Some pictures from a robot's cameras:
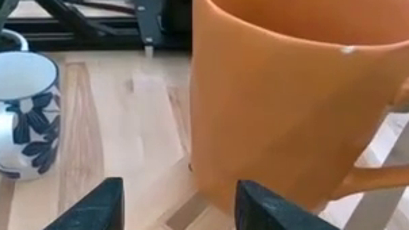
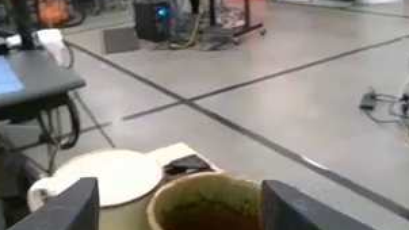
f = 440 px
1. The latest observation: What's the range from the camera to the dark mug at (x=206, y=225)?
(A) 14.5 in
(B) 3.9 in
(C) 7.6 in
A
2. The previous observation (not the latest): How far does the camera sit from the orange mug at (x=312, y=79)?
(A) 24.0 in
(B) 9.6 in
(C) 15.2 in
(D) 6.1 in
D
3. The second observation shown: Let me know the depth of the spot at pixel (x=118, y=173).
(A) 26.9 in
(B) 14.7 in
B
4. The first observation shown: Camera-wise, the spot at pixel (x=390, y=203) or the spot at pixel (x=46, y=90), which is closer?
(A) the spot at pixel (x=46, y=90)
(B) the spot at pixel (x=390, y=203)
B
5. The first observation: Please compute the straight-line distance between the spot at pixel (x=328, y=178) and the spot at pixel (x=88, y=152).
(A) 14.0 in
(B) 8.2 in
A
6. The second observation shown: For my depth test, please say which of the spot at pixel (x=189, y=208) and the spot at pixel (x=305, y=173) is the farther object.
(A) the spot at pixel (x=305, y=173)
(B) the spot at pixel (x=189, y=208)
A
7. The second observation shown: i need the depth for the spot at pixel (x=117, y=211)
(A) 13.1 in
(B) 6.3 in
A
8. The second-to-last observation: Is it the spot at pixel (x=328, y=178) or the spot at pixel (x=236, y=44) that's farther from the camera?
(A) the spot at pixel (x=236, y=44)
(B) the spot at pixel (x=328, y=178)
B
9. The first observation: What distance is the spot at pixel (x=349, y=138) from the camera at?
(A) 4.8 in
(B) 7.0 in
B
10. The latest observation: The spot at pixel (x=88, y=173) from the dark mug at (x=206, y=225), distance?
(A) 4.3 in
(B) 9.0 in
A
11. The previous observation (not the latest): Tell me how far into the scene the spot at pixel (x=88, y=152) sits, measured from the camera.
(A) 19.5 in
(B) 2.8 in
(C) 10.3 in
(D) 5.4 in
A
